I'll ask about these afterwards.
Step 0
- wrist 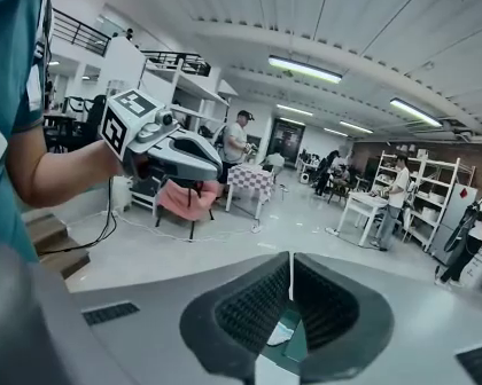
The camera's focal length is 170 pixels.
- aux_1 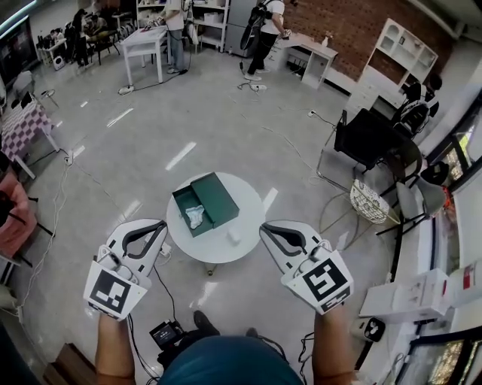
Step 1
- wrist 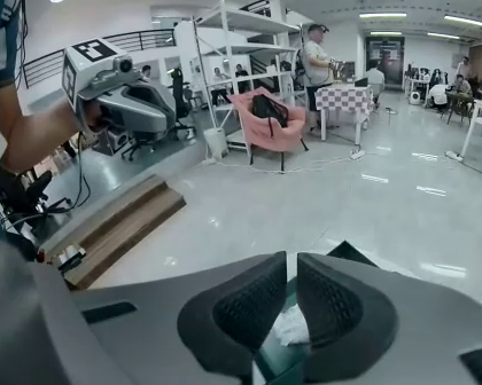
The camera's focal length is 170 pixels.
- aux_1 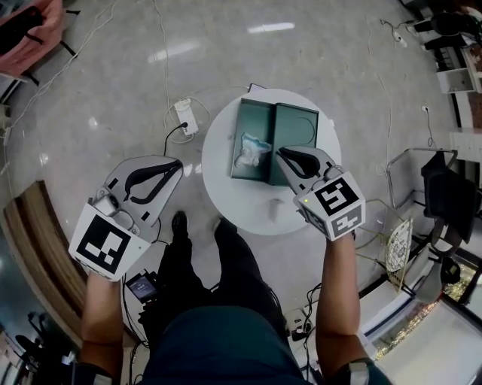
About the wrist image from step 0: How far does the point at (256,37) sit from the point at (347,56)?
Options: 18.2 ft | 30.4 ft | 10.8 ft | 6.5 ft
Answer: 6.5 ft
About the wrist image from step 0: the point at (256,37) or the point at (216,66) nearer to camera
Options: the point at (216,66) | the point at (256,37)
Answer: the point at (256,37)
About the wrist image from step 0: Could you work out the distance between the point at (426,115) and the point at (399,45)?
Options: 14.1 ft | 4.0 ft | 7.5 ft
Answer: 7.5 ft
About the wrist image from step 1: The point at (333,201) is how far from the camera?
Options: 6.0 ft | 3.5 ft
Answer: 6.0 ft
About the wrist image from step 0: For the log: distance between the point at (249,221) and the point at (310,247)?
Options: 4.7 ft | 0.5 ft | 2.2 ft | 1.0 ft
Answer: 4.7 ft
